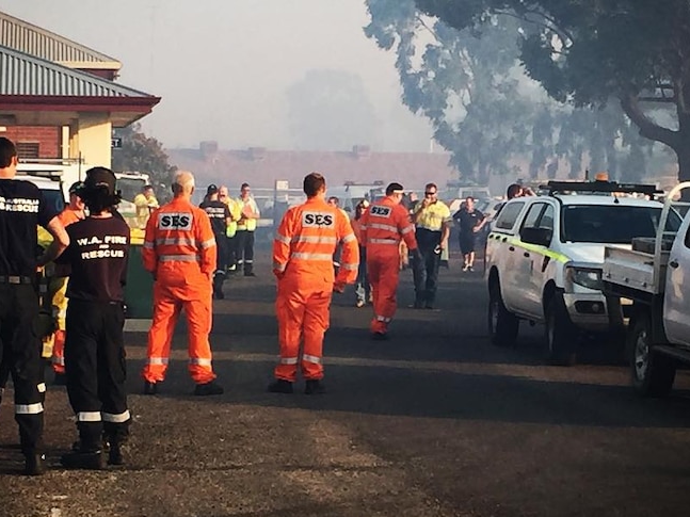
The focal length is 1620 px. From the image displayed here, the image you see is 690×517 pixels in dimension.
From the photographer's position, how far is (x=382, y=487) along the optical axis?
9.54m

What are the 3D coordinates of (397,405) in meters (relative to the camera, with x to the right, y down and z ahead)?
(0.43, 1.21, 13.33)

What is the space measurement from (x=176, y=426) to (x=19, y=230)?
2.52m

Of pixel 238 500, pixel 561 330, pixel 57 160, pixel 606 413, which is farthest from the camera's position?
pixel 57 160

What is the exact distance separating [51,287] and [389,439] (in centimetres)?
305

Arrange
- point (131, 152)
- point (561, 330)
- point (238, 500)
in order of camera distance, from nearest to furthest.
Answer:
point (238, 500)
point (561, 330)
point (131, 152)

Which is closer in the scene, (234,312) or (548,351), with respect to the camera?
(548,351)

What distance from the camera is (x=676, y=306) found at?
13785 millimetres

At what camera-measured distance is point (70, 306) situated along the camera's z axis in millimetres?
10486

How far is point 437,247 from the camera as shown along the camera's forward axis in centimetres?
2528

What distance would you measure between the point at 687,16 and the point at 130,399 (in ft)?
125

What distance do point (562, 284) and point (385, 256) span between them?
3.43 m

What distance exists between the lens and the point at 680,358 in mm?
13291

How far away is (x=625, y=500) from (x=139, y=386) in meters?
6.22

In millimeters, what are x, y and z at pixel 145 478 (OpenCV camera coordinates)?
(-1215, 1338, 9814)

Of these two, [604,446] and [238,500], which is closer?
[238,500]

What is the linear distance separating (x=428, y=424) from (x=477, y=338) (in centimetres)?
796

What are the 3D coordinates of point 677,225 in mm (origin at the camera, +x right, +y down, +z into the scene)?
(3711, -369, 18140)

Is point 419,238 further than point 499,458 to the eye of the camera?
Yes

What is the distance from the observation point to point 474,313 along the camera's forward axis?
80.6 feet

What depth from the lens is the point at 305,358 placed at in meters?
14.1

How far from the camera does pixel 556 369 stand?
16502 millimetres

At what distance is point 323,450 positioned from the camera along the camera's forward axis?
1092cm
